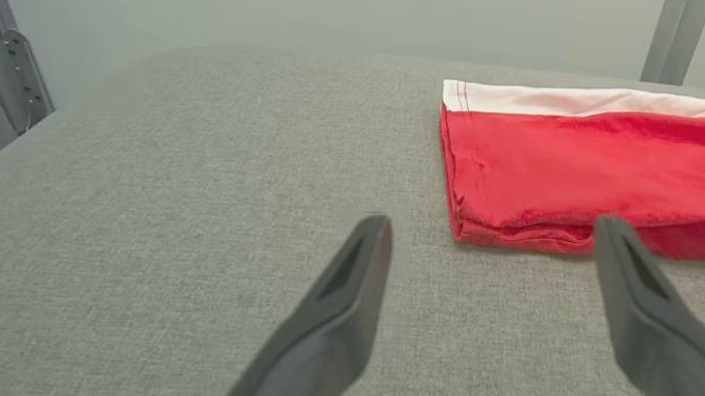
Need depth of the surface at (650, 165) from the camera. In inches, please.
roughly 11.1 in
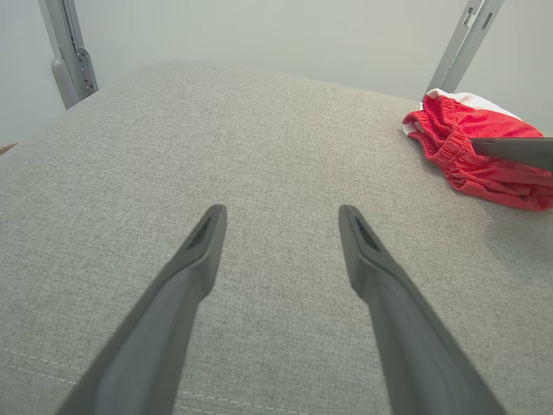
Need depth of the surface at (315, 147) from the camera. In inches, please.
roughly 11.5 in
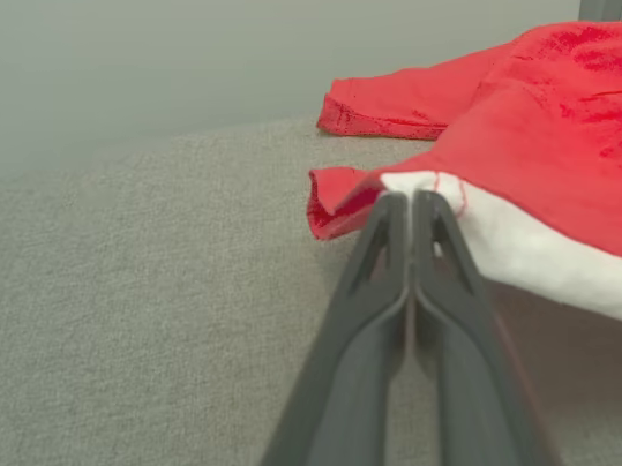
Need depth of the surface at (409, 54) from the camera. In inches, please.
roughly 24.0 in
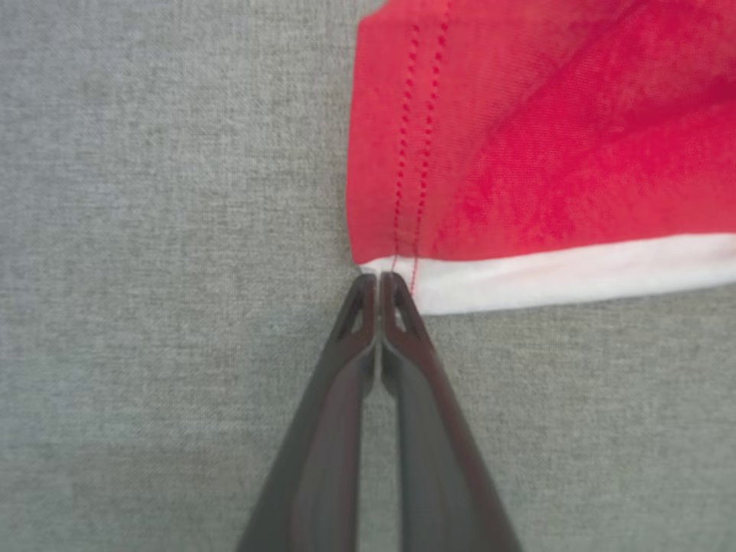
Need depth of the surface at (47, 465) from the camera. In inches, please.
roughly 3.9 in
